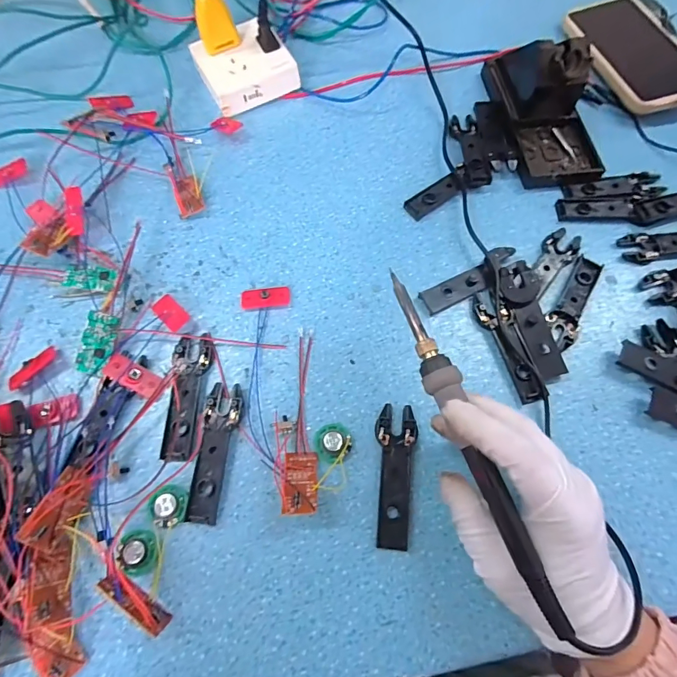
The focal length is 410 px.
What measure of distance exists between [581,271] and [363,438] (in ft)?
0.752

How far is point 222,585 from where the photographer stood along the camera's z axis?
25.6 centimetres

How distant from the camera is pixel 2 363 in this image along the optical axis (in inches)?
12.09

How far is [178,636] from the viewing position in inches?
9.64

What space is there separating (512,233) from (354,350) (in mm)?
180

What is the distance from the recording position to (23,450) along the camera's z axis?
272 mm

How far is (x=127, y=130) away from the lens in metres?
0.392

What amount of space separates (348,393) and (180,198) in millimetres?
226

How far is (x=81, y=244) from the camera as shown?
34.7 centimetres

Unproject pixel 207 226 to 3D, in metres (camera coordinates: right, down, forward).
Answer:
(-0.115, -0.099, 0.359)

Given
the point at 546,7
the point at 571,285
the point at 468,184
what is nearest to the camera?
the point at 571,285

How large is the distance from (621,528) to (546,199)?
0.273 meters

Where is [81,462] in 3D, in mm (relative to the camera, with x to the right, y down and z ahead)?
(-170, 82, 268)

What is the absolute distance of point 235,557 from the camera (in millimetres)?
262

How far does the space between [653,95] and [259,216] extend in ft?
1.316

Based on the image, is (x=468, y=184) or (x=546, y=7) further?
(x=546, y=7)

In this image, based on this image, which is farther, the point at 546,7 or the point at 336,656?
the point at 546,7

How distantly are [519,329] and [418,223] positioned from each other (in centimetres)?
12.6

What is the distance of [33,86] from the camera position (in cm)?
41.7

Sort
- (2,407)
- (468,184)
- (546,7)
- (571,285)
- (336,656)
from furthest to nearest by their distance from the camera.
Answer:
(546,7), (468,184), (571,285), (2,407), (336,656)

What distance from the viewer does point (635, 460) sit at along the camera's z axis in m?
0.287

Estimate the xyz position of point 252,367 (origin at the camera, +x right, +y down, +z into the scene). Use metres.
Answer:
(-0.065, 0.022, 0.309)

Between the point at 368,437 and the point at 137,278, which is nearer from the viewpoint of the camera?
the point at 368,437
